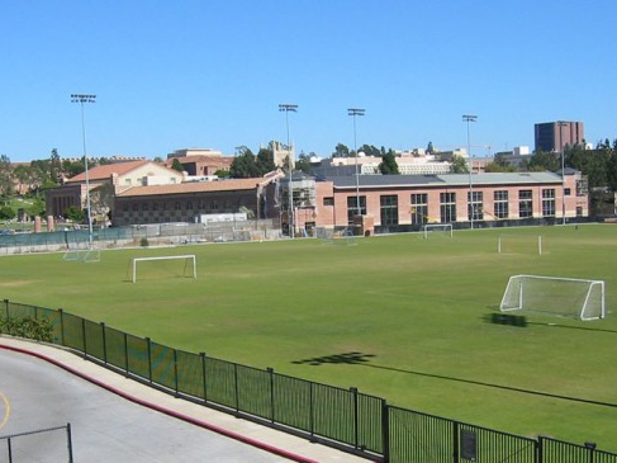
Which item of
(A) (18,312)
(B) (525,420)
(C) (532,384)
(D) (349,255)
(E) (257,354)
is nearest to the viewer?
(B) (525,420)

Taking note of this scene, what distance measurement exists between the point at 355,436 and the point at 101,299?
99.9 ft

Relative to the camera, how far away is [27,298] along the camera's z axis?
4654 cm

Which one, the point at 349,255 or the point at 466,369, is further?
the point at 349,255

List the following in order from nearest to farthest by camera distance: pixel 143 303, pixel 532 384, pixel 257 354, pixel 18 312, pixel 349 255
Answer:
1. pixel 532 384
2. pixel 257 354
3. pixel 18 312
4. pixel 143 303
5. pixel 349 255

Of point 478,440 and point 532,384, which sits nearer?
point 478,440

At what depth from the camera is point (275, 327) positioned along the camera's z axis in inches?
1352

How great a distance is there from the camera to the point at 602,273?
5228cm

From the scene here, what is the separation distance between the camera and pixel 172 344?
1224 inches

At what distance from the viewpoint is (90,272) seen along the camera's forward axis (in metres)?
64.4

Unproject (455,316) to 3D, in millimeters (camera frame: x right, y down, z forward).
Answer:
(6474, 3747, 36193)

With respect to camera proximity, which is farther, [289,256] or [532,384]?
[289,256]

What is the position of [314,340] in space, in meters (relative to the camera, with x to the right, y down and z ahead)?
(0.24, 4.17, 31.16)

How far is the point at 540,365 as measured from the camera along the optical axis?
1013 inches

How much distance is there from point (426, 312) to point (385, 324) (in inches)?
144

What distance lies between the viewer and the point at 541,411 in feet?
66.8

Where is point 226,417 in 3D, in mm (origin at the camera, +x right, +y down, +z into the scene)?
(-2130, 4814, 20963)

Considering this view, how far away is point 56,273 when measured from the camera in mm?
63570

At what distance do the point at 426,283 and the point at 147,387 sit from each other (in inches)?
1087

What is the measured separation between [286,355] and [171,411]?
7.26 metres

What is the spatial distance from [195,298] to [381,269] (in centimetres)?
1875

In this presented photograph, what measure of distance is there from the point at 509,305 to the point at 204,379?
19.9 metres

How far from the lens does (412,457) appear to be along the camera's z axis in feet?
54.2
